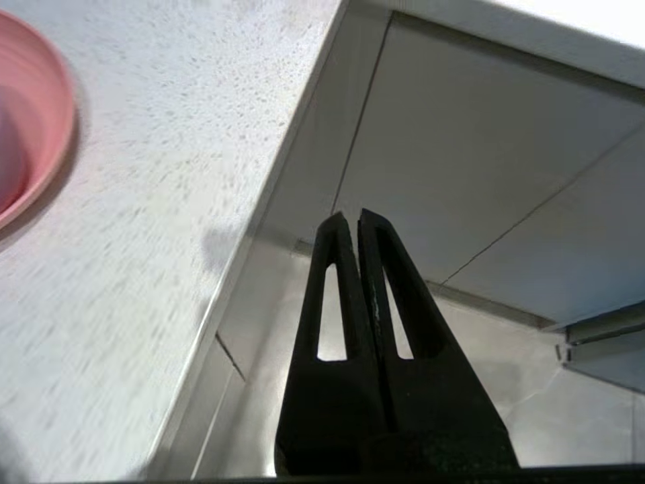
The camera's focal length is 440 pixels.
Tell me the distance from the camera to the pink plate located at (46, 101). -> Around 11.5 inches
At what distance from the camera does the grey cabinet doors located at (494, 167) appear? -> Around 25.7 inches
For the log: distance between pixel (45, 273) and the grey cabinet doors located at (494, 167)? -> Around 23.2 inches
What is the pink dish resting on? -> The pink dish is on the speckled white countertop.
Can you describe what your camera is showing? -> My black gripper points out over the floor beside a speckled white countertop, with a pink dish at the left edge and plain cabinet panels beyond.
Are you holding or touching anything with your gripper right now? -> No, my gripper's fingers are closed together with nothing held between them.
I need the actual distance from the speckled white counter located at (157, 202) to the pink plate located at (46, 101), not the on-screen one. -> Around 4.0 inches
